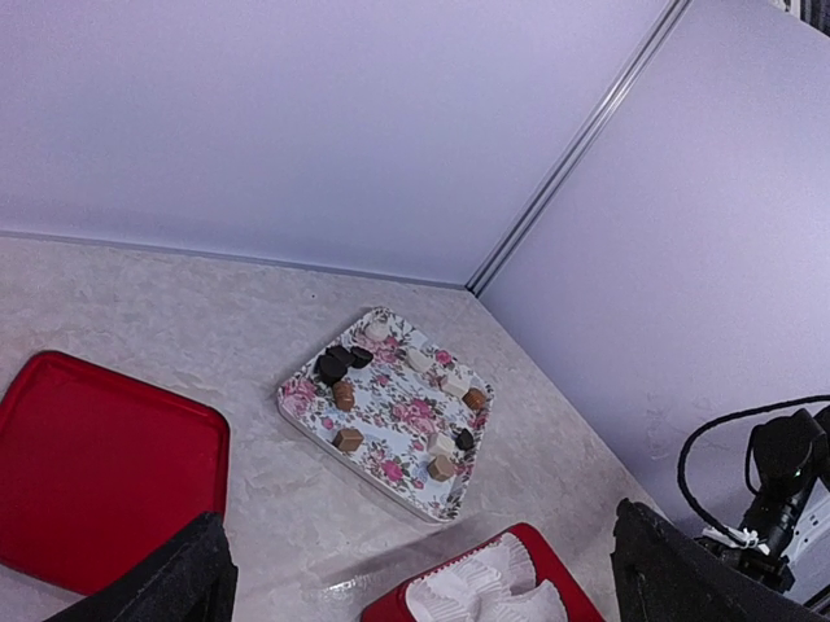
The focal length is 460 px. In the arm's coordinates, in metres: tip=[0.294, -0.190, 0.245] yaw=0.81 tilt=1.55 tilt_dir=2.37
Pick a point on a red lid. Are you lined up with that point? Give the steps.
Red lid: at (113, 459)
Spot straight below the gripper: below the picture
Error right in the picture: about -0.123 m
Error up in the picture: about 0.135 m
Picture right, in the arm's axes = (cos(yaw), sin(yaw)) = (cos(0.81), sin(0.81)) = (0.689, 0.724)
Picture up, in the arm's axes = (-sin(yaw), cos(yaw)) = (-0.724, 0.689)
Move = error right * picture right + error up * picture up = -0.123 * (0.689, 0.724) + 0.135 * (-0.724, 0.689) = (-0.182, 0.004) m
Goal = tip + move = (0.294, -0.190) + (-0.182, 0.004) = (0.112, -0.186) m
Length of the move = sqrt((-0.182)^2 + 0.004^2) = 0.182 m
Lined up (within 0.02 m)? 0.182 >= 0.02, so no
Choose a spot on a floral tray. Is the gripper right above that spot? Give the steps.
Floral tray: at (402, 404)
Spot straight below the gripper: below the picture
Error right in the picture: about 0.116 m
Error up in the picture: about 0.360 m
Picture right, in the arm's axes = (cos(yaw), sin(yaw)) = (cos(0.81), sin(0.81)) = (0.689, 0.724)
Picture up, in the arm's axes = (-sin(yaw), cos(yaw)) = (-0.724, 0.689)
Move = error right * picture right + error up * picture up = 0.116 * (0.689, 0.724) + 0.360 * (-0.724, 0.689) = (-0.181, 0.332) m
Goal = tip + move = (0.294, -0.190) + (-0.181, 0.332) = (0.113, 0.142) m
Length of the move = sqrt((-0.181)^2 + 0.332^2) = 0.378 m
Lined up (within 0.02 m)? 0.378 >= 0.02, so no
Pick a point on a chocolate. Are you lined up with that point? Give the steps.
Chocolate: at (365, 357)
Spot straight below the gripper: below the picture
Error right in the picture: about 0.053 m
Error up in the picture: about 0.391 m
Picture right, in the arm's axes = (cos(yaw), sin(yaw)) = (cos(0.81), sin(0.81)) = (0.689, 0.724)
Picture up, in the arm's axes = (-sin(yaw), cos(yaw)) = (-0.724, 0.689)
Move = error right * picture right + error up * picture up = 0.053 * (0.689, 0.724) + 0.391 * (-0.724, 0.689) = (-0.247, 0.308) m
Goal = tip + move = (0.294, -0.190) + (-0.247, 0.308) = (0.047, 0.118) m
Length of the move = sqrt((-0.247)^2 + 0.308^2) = 0.395 m
Lined up (within 0.02 m)? 0.395 >= 0.02, so no
